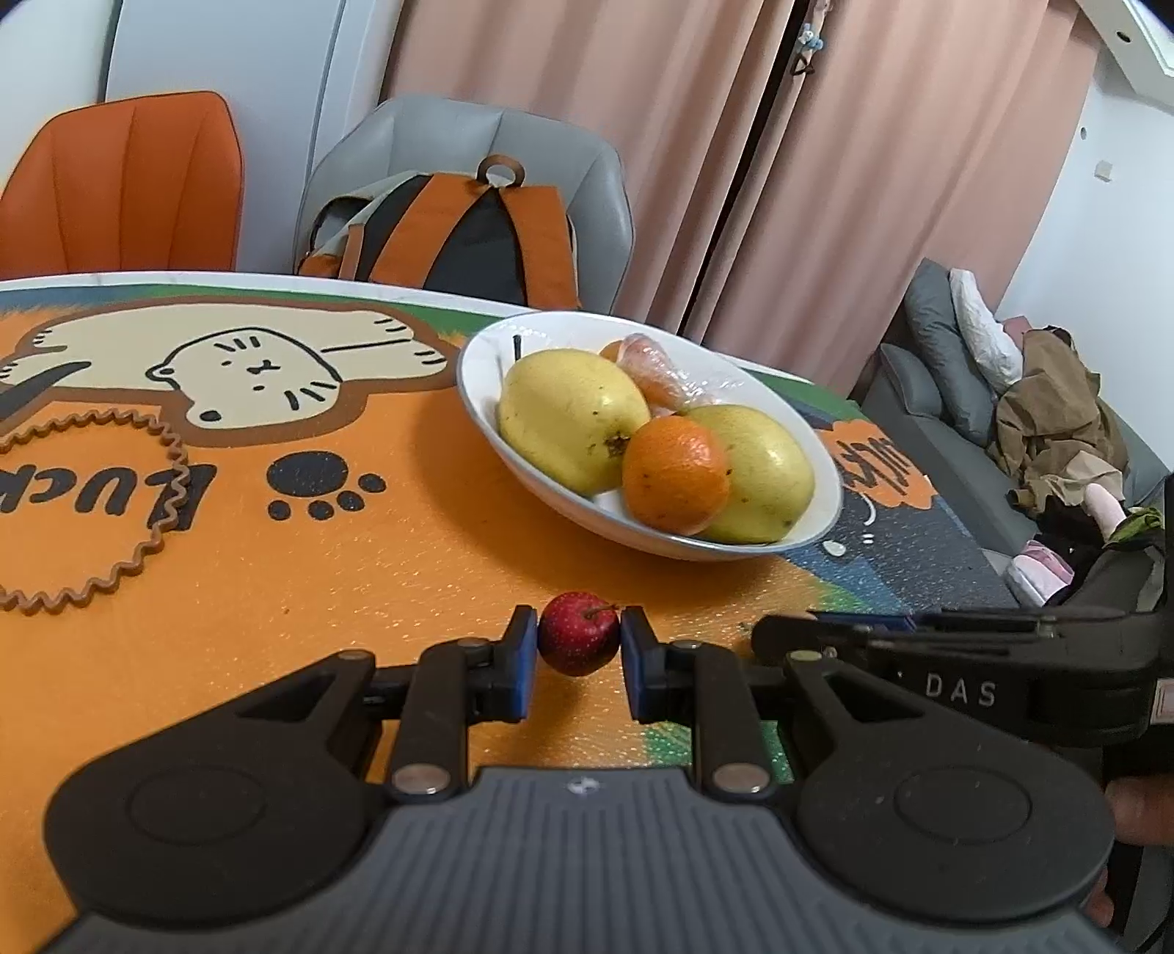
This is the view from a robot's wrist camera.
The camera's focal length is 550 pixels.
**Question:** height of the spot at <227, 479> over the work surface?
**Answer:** 0 mm

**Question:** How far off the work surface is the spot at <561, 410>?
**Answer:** 55 mm

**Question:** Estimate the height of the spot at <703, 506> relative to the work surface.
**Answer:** 53 mm

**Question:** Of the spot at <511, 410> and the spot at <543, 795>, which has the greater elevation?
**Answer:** the spot at <543, 795>

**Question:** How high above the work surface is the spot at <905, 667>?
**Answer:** 71 mm

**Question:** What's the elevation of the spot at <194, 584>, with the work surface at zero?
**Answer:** 0 mm

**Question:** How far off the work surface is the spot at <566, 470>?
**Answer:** 38 mm

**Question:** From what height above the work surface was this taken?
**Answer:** 157 mm

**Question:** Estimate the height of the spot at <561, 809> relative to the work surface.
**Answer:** 96 mm

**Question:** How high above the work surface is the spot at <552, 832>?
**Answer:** 98 mm

